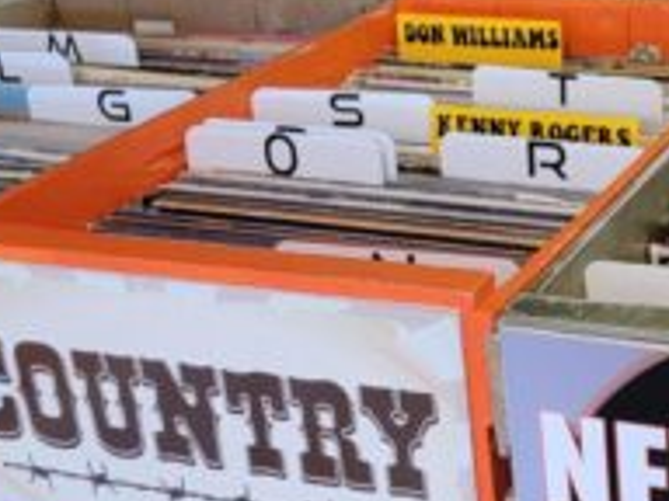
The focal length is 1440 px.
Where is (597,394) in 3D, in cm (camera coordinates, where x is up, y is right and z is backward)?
(-7, 13, -71)

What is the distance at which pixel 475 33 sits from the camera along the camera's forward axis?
4.22 ft

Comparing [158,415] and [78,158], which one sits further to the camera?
[78,158]

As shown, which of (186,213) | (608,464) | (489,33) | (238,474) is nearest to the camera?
(608,464)

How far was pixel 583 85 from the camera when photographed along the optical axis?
1093 mm

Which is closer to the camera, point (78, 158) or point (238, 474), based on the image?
point (238, 474)

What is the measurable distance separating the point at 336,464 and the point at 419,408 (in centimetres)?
7

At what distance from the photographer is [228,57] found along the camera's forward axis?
4.37 ft

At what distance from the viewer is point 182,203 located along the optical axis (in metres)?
1.03

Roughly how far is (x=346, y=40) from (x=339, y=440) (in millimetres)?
563

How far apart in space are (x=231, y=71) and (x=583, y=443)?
67cm

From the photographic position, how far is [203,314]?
2.68 ft

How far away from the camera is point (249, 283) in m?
0.80

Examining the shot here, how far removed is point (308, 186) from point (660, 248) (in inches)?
10.3

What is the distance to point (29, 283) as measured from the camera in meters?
0.87

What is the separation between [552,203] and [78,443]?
13.2 inches

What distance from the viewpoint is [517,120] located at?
1066 millimetres

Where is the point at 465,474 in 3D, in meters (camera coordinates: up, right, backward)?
(-0.12, 0.07, -0.78)

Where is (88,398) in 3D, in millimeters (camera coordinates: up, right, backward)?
(-87, -141, -883)

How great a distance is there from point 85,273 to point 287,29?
61 centimetres

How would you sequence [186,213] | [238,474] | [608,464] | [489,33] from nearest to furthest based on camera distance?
[608,464] < [238,474] < [186,213] < [489,33]

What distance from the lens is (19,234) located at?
883 millimetres
